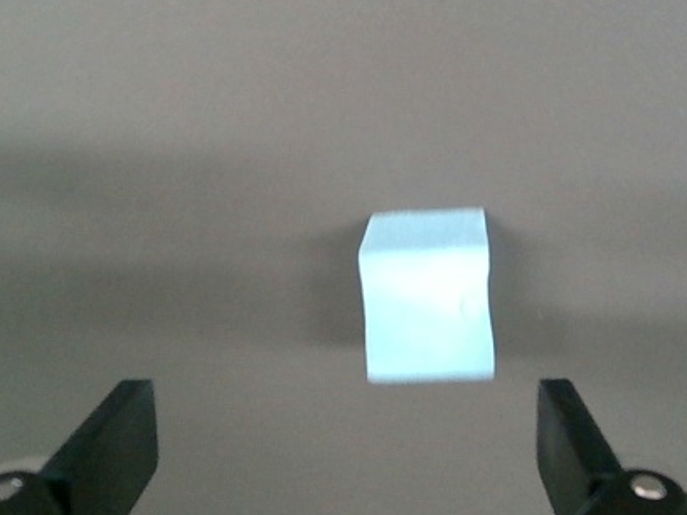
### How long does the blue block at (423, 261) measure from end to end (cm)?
About 8.3 centimeters, I think.

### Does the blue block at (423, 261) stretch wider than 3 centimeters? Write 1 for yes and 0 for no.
1

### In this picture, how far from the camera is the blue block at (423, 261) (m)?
The camera is 0.284 meters from the blue block at (423, 261).

